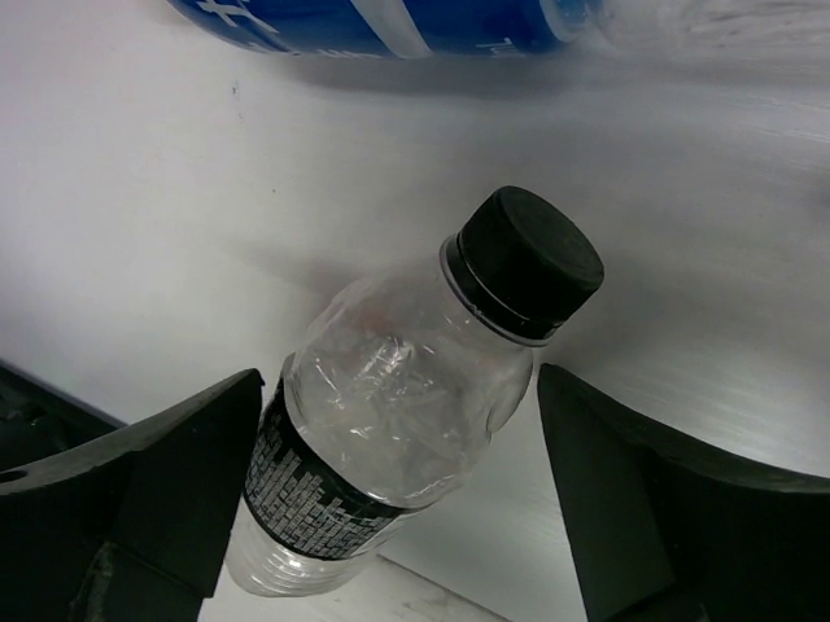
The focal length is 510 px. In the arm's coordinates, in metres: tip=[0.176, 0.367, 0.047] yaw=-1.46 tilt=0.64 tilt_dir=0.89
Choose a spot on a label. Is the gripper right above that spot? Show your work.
Label: at (298, 499)
Spot straight below the gripper: (399, 381)
Offset right in the picture ≈ -0.012 m
Offset up in the picture ≈ -0.021 m
Picture right, in the arm's axes = (cos(yaw), sin(yaw)) = (cos(-1.46), sin(-1.46)) = (0.111, -0.994)
Picture up, in the arm's axes = (-sin(yaw), cos(yaw)) = (0.994, 0.111)
Move = offset right * picture right + offset up * picture up = -0.012 * (0.111, -0.994) + (-0.021) * (0.994, 0.111) = (-0.022, 0.010) m
Target = tip + move = (0.176, 0.367) + (-0.022, 0.010) = (0.154, 0.377) m
Length of the move = sqrt((-0.022)^2 + 0.010^2) = 0.024 m
Lined up (within 0.02 m)? 0.024 >= 0.02, so no
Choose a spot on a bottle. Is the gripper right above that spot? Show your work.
Bottle: at (402, 382)
Spot straight below the gripper: (399, 381)
Offset right in the picture ≈ 0.014 m
Offset up in the picture ≈ 0.018 m
Picture right, in the arm's axes = (cos(yaw), sin(yaw)) = (cos(-1.46), sin(-1.46)) = (0.111, -0.994)
Picture up, in the arm's axes = (-sin(yaw), cos(yaw)) = (0.994, 0.111)
Move = offset right * picture right + offset up * picture up = 0.014 * (0.111, -0.994) + 0.018 * (0.994, 0.111) = (0.019, -0.012) m
Target = tip + move = (0.176, 0.367) + (0.019, -0.012) = (0.195, 0.355) m
Length of the move = sqrt(0.019^2 + (-0.012)^2) = 0.022 m
Lined up (within 0.02 m)? 0.022 >= 0.02, so no
